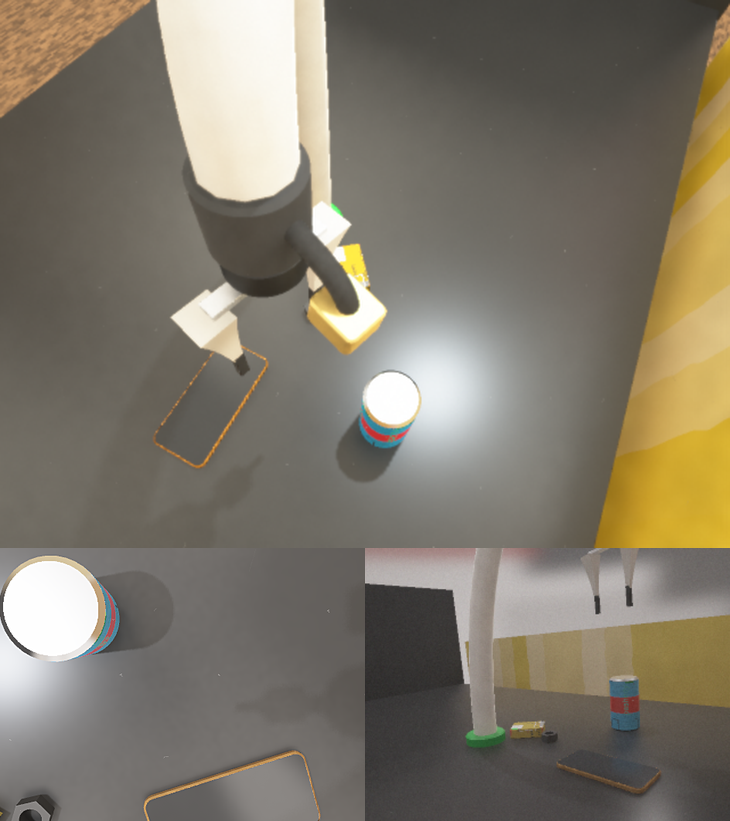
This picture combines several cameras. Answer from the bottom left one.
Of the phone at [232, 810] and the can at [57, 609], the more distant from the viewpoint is the phone.
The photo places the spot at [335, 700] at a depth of 41.1 centimeters.
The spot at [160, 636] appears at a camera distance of 39.3 centimeters.
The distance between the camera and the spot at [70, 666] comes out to 39.1 centimeters.
